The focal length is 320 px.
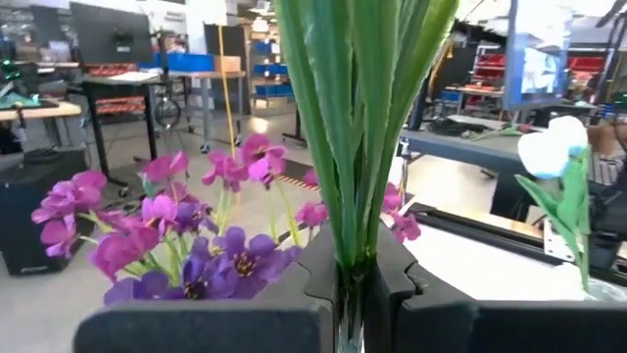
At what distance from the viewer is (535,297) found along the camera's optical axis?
0.55 m

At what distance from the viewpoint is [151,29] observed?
2.66 metres

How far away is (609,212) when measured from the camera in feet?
1.85

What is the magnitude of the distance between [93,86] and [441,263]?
2.92 meters

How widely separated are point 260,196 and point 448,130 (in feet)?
6.54

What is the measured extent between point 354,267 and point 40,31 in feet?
14.19

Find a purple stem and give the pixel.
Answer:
(240, 263)

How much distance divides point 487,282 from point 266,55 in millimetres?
5259

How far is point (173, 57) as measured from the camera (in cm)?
343.8

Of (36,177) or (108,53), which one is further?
(108,53)

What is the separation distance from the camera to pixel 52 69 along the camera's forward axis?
8.134ft

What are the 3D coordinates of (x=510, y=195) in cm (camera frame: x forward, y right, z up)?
(93.1, 57.5, -4.7)

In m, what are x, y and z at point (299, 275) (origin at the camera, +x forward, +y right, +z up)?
(0.068, -0.004, -0.020)

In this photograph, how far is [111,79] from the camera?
8.079 feet

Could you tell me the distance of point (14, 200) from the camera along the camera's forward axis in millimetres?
1678

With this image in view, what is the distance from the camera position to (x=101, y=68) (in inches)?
103.14

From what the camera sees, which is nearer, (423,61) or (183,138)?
(423,61)
